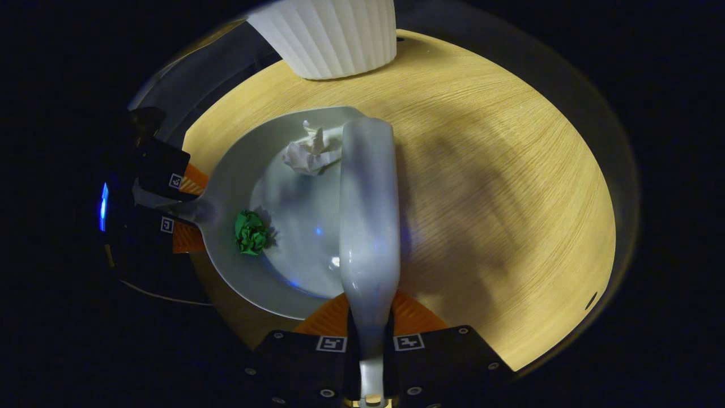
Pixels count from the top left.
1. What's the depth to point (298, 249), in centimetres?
19.2
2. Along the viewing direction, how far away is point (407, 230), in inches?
7.2
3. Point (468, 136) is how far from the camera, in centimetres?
18.5
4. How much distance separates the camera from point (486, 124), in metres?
0.182
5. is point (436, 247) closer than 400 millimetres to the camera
Yes.
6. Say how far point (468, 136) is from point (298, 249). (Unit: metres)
0.257
